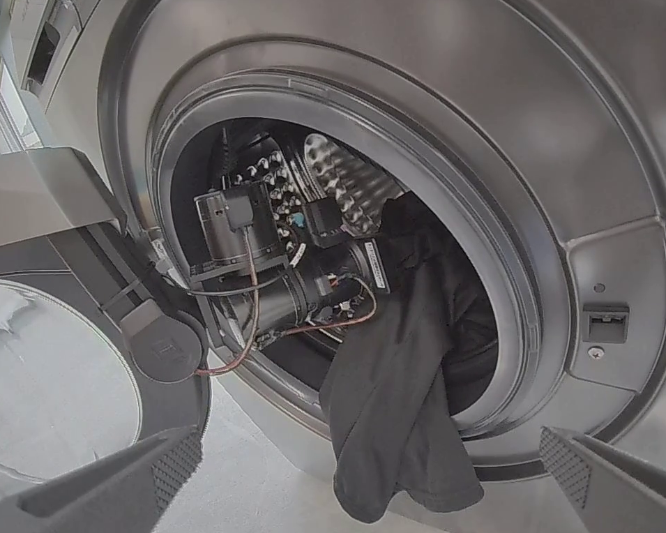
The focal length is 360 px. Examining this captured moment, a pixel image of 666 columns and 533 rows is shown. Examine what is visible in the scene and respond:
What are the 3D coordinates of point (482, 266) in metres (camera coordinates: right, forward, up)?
(0.070, 0.162, 0.000)

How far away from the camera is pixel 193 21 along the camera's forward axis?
16.1cm

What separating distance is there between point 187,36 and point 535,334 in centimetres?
24.3

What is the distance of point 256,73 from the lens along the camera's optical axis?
0.16 m

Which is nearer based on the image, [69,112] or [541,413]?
[541,413]

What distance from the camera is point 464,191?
0.15 meters

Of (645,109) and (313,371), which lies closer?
(645,109)

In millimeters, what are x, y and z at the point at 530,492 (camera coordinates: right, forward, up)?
(172, 267, -205)

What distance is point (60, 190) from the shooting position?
0.659 feet

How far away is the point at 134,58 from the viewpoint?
20.1 centimetres

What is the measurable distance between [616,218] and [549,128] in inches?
1.74

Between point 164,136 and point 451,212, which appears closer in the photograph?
point 451,212

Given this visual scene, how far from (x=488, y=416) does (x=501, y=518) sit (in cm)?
21.8

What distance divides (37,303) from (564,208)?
439 millimetres

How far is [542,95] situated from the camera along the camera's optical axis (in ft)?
0.34

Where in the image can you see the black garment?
(396, 411)

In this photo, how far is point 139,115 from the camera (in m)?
0.24

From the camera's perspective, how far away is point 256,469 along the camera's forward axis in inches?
27.88
